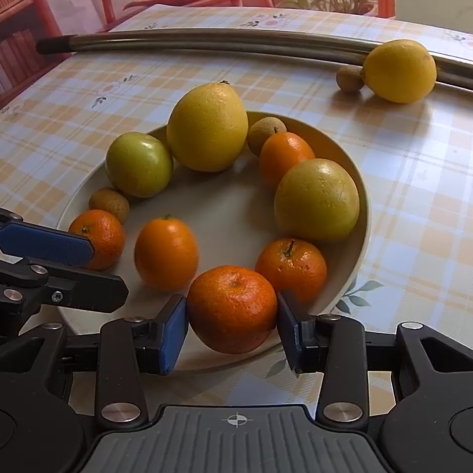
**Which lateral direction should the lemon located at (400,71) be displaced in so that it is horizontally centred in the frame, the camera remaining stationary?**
Left.

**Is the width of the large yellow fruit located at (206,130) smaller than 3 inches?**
Yes.

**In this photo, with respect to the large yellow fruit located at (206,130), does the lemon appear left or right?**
Right.

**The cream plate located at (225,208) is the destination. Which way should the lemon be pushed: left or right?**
Left.

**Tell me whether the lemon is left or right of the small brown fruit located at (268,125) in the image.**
Right.

